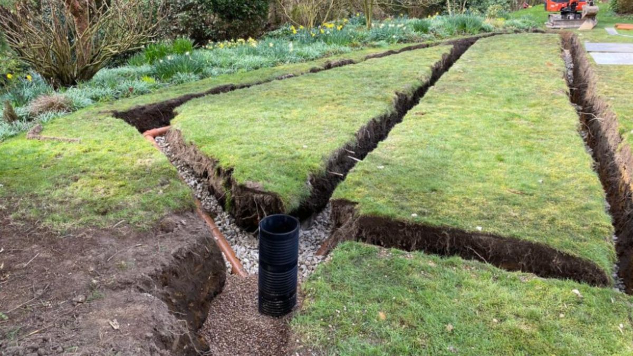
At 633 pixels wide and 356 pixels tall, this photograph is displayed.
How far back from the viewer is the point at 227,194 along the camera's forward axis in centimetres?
423

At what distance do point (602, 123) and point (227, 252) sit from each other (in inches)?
201

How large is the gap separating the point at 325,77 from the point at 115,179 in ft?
15.1

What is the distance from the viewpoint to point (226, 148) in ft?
15.1

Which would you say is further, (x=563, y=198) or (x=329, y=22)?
(x=329, y=22)

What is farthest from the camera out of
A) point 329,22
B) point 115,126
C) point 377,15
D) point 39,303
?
point 377,15

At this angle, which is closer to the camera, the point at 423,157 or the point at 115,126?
the point at 423,157

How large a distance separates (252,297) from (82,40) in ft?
20.1

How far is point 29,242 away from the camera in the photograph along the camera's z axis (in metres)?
2.96

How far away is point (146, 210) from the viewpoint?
11.3 feet

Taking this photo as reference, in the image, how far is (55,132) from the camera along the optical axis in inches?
205

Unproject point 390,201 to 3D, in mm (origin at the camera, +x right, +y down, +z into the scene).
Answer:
(600, 192, 3549)

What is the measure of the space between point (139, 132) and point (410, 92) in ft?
13.0

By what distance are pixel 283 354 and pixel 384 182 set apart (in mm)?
1873

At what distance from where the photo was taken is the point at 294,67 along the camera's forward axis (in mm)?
8562

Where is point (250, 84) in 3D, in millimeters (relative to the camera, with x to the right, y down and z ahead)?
(-1108, -1584, 7391)

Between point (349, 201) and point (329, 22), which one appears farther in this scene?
point (329, 22)

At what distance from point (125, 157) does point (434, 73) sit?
6.08 meters

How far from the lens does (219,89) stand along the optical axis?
23.1 ft

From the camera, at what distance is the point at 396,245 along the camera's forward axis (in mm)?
3365

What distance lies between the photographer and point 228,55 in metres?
8.98

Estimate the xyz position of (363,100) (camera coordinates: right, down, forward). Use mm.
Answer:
(668, -1097, 6199)

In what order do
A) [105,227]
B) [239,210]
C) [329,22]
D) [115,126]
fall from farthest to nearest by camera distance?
[329,22] → [115,126] → [239,210] → [105,227]
